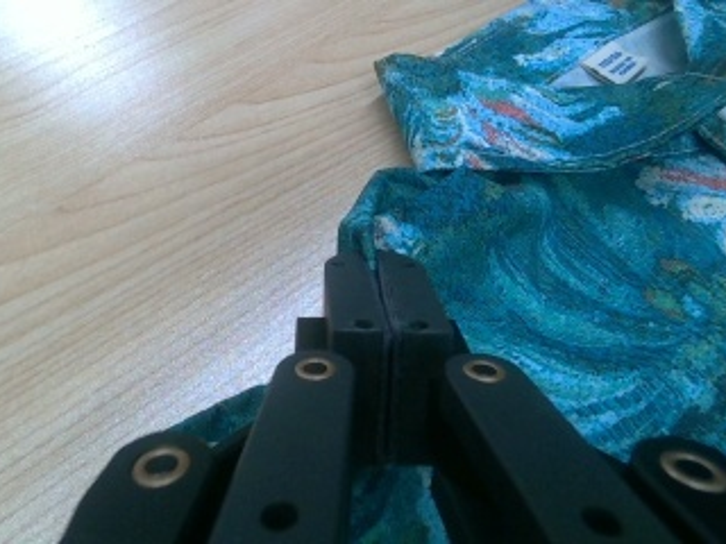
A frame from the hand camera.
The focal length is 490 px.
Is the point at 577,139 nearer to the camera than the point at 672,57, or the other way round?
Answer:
The point at 577,139
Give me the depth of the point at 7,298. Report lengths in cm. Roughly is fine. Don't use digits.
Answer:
Twelve centimetres
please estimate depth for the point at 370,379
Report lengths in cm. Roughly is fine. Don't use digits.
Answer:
Eight centimetres
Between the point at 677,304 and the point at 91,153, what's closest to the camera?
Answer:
The point at 677,304
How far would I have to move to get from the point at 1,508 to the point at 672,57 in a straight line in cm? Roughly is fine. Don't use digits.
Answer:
Twenty-three centimetres
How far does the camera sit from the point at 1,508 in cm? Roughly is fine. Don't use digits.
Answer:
Nine centimetres
